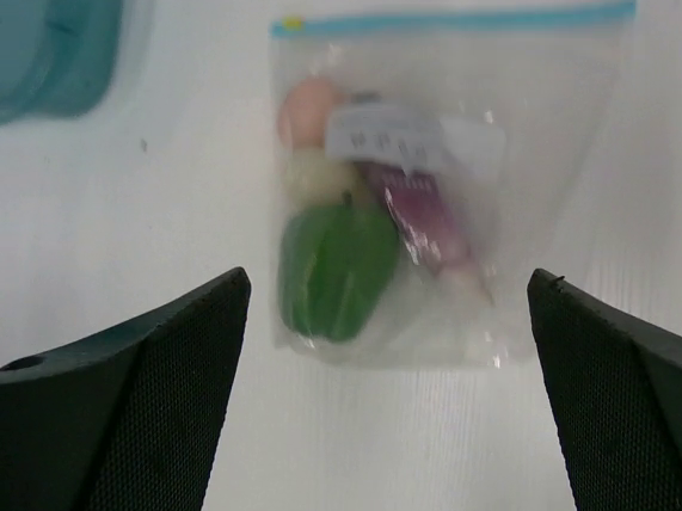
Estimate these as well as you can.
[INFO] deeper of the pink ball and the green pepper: pink ball
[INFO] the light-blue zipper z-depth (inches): 12.1
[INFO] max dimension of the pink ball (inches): 2.3
